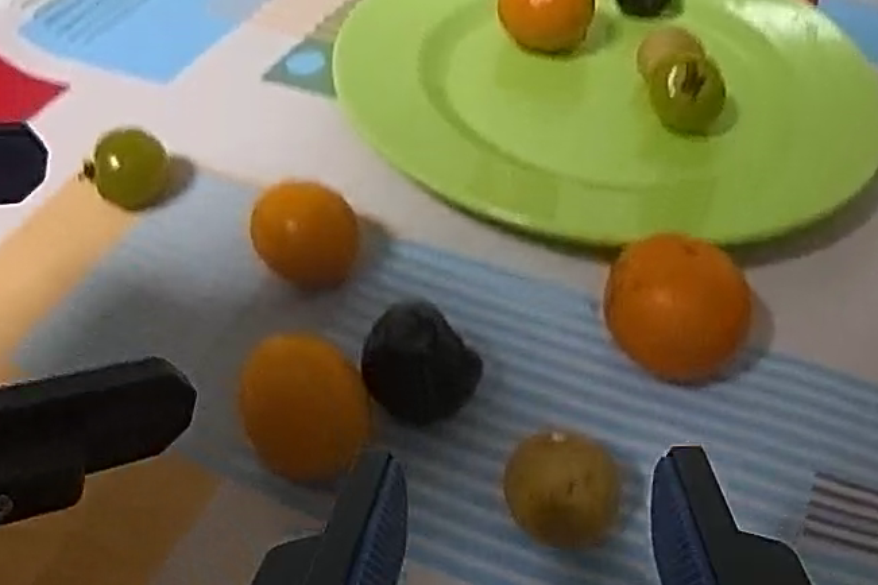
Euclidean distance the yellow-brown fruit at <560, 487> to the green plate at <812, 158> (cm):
16.8
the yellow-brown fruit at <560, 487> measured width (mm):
28
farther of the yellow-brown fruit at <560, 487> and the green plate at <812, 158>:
green plate
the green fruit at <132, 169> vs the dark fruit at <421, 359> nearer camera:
dark fruit
